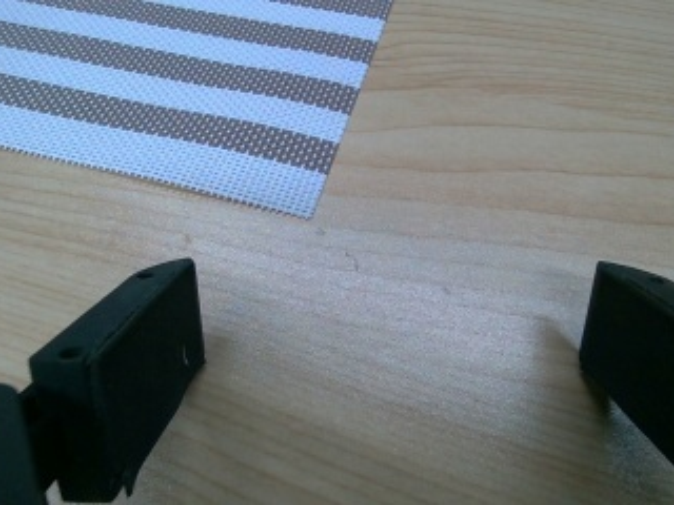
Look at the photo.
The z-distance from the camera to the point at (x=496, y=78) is 14.0 cm.
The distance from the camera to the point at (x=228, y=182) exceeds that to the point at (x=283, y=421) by 2.9 cm.
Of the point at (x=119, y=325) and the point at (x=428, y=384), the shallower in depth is the point at (x=119, y=325).
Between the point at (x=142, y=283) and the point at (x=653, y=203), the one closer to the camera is the point at (x=142, y=283).
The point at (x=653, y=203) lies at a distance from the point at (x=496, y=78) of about 5.8 cm.
